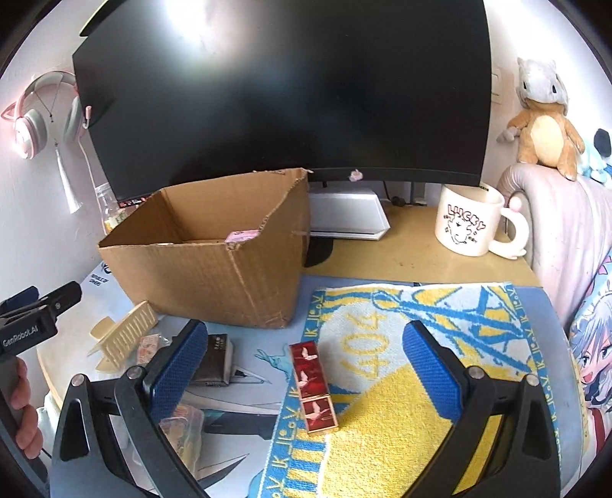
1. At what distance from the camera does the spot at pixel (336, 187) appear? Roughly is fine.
Approximately 31 cm.
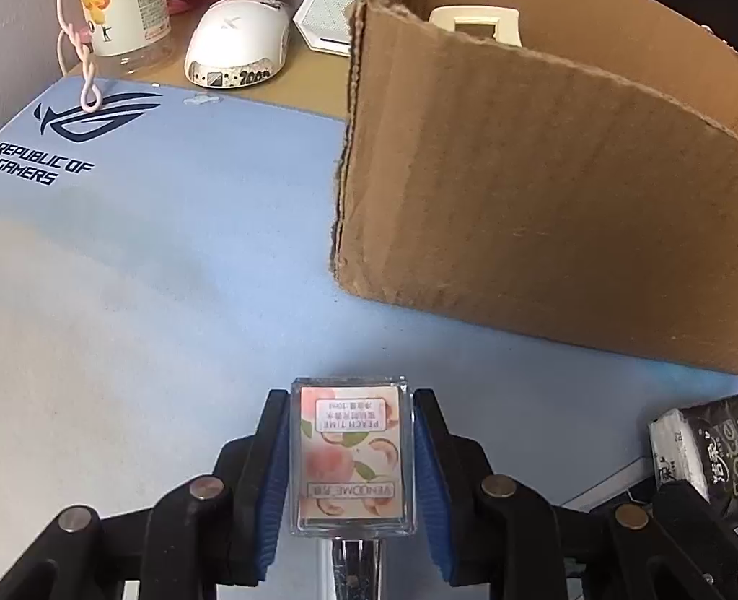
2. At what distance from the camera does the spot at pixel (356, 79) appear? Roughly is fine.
Approximately 9 cm.
